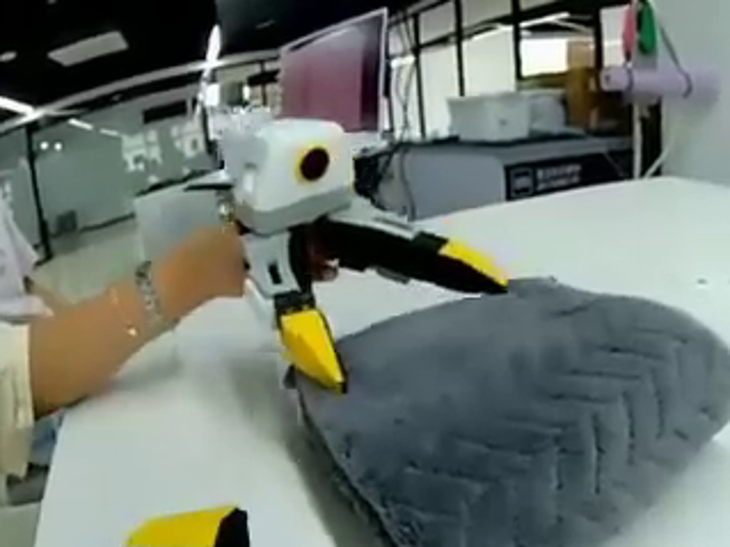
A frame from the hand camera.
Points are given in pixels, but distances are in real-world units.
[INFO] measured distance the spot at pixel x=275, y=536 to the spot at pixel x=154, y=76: 6766 mm.
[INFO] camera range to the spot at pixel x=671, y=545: 148 mm.
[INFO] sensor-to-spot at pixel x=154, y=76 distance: 5688 mm.
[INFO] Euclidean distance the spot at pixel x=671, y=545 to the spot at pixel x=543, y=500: 86 mm.
